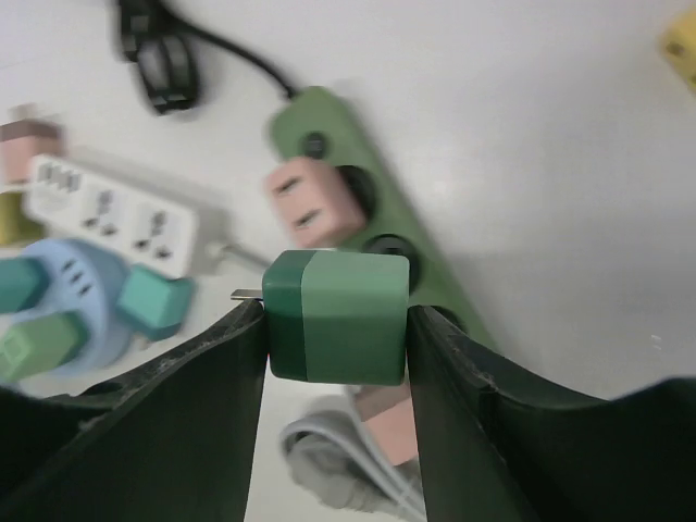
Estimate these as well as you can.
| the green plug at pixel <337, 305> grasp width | 0.042 metres |
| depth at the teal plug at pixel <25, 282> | 0.303 metres |
